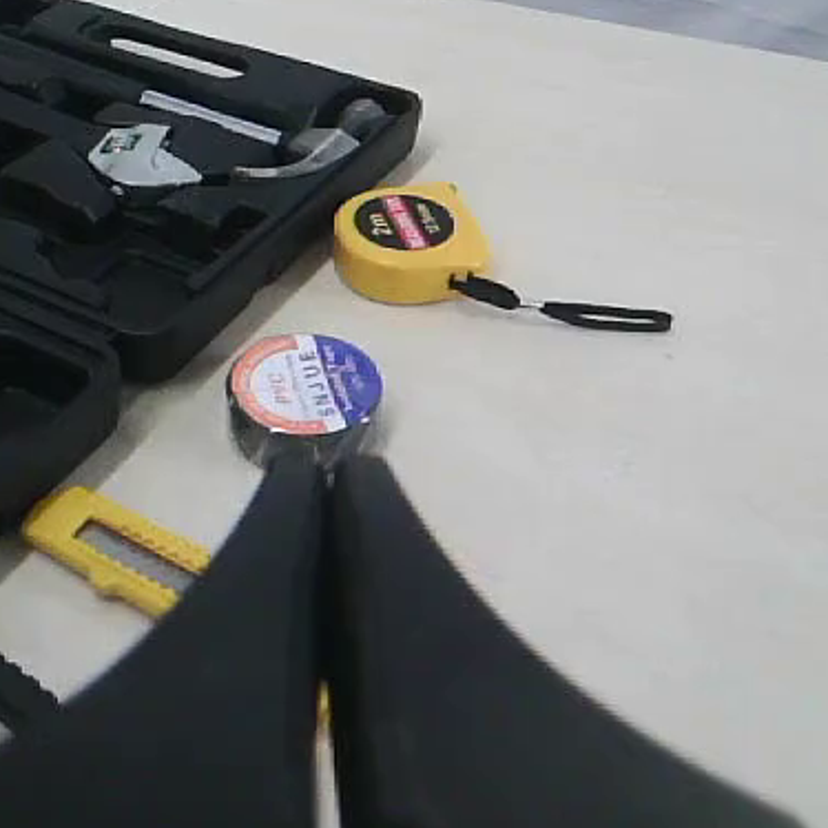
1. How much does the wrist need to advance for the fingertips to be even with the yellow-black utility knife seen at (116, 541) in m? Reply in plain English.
The along-axis distance from the fingertips to the yellow-black utility knife seen at (116, 541) works out to 0.188 m.
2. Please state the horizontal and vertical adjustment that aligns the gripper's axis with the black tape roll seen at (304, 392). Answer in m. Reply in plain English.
The in-plane displacement from the gripper axis to the black tape roll seen at (304, 392) amounts to 0.004 m right and 0.099 m down.
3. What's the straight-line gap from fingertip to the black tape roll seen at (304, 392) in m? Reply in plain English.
The distance separating the black tape roll seen at (304, 392) from the fingertips is 0.252 m.
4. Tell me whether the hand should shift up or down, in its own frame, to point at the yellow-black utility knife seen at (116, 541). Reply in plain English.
For pointing at the yellow-black utility knife seen at (116, 541), the required vertical shift in the gripper's frame is down.
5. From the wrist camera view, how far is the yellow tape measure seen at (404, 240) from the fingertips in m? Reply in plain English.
The yellow tape measure seen at (404, 240) is located 0.332 m from the end effector's fingertips.
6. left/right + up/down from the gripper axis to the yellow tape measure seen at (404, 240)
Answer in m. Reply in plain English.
To center the yellow tape measure seen at (404, 240) on the tool axis, the gripper moves 0.046 m right and 0.075 m down.
